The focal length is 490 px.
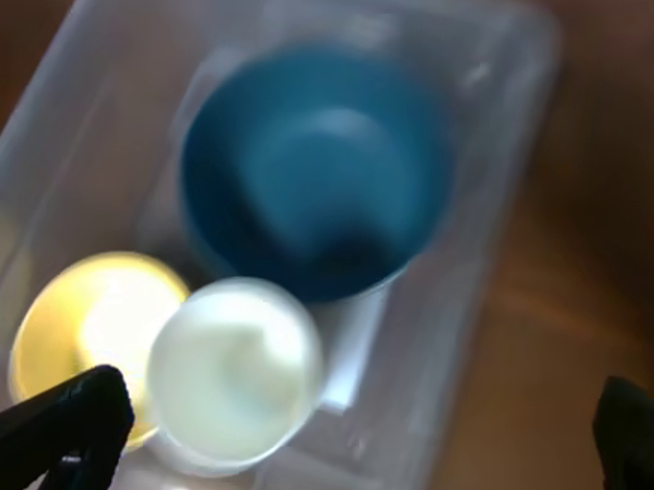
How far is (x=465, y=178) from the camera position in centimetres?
39.9

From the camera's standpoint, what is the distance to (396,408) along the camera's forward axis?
36.1 cm

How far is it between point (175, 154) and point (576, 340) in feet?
1.19

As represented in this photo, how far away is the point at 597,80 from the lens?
16.07 inches

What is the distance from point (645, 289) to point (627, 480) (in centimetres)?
34.0

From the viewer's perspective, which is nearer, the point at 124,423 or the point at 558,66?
the point at 124,423

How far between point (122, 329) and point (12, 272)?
0.417ft

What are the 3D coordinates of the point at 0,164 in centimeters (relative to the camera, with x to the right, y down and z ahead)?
(-28.9, -7.2, 44.6)

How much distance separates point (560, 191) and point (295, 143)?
21.9 centimetres

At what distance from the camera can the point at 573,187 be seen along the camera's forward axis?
1.270 ft

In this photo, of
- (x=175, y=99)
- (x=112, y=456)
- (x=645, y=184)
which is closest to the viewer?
(x=112, y=456)

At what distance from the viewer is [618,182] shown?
15.12 inches

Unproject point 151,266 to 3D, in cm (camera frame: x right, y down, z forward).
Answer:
(-11.7, 1.5, 33.5)

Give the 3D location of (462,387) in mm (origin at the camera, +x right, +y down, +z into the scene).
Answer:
(101, 106, 360)

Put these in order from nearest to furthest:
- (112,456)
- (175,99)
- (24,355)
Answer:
(112,456)
(24,355)
(175,99)

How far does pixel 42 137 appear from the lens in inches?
17.63

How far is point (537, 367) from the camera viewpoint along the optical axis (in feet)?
1.17

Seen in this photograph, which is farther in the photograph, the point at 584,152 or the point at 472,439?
the point at 584,152

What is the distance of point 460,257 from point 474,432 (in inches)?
5.12

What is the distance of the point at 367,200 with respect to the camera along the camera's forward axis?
13.54 inches

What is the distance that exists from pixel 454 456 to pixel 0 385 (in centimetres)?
35.3

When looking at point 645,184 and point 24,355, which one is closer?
point 24,355

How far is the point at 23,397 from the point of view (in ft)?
1.08
